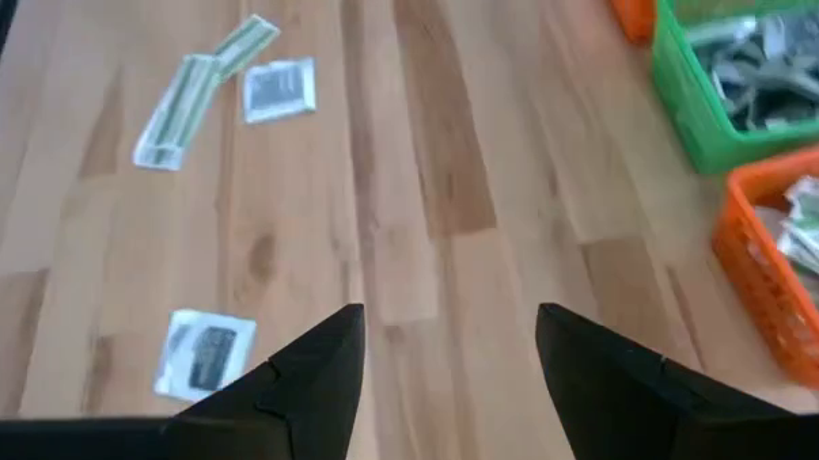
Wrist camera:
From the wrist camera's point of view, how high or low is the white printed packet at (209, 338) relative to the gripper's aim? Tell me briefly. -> Just 0.093 m down.
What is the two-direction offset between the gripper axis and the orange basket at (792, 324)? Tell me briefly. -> Shift 0.160 m to the right and 0.048 m down.
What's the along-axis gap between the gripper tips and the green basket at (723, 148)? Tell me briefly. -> Approx. 0.134 m.
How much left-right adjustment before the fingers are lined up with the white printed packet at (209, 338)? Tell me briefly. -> About 0.138 m to the left.
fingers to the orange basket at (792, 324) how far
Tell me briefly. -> 0.184 m away.
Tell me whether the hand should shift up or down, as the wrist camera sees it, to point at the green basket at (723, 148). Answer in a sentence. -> Shift up, then it points at the green basket at (723, 148).
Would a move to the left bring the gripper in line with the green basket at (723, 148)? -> no
